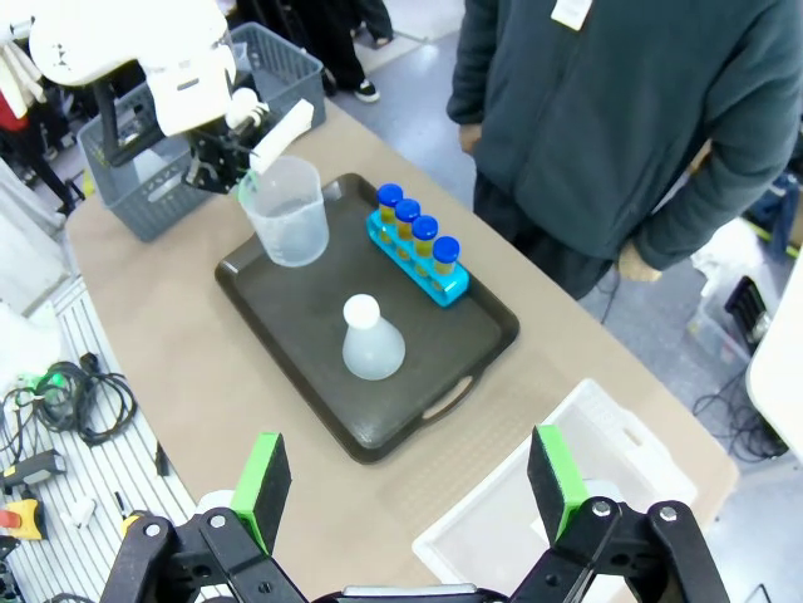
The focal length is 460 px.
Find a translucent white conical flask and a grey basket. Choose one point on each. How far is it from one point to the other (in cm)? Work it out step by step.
Translucent white conical flask: at (374, 342), depth ~ 53.3 cm
Grey basket: at (146, 194), depth ~ 64.9 cm
Gap in the image plane ~ 44.9 cm
Depth gap = 64.9 - 53.3 = 11.6 cm
Straight-line distance = sqrt(gap in the image plane**2 + depth gap**2) = sqrt(44.9**2 + 11.6**2) = 46.4 cm
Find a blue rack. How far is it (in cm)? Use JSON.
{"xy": [444, 288], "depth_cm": 60.0}
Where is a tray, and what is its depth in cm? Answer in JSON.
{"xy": [291, 307], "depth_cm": 65.7}
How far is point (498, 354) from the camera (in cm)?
58.3
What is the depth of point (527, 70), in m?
0.544
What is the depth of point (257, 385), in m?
0.615
